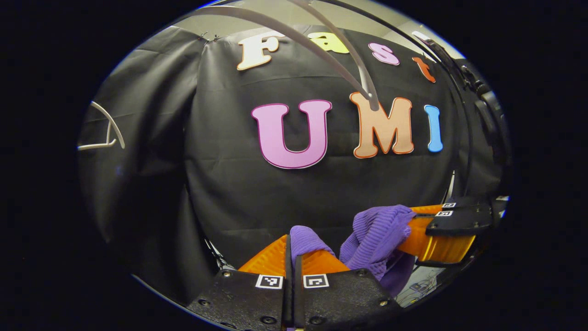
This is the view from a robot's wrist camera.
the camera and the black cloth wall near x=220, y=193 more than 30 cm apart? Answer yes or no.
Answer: Yes.
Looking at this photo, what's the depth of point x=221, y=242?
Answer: That's 59.6 cm.
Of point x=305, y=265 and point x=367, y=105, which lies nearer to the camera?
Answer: Point x=305, y=265 is closest.
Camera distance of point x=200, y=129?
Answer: 54.9 cm.
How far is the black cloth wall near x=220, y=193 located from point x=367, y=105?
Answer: They're about 73.5 cm apart.
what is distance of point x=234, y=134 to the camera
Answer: Estimated at 55.3 cm.
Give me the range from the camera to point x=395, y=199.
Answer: Maybe 56.0 cm.
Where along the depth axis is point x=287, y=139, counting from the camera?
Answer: The camera is 55.4 cm from point x=287, y=139.
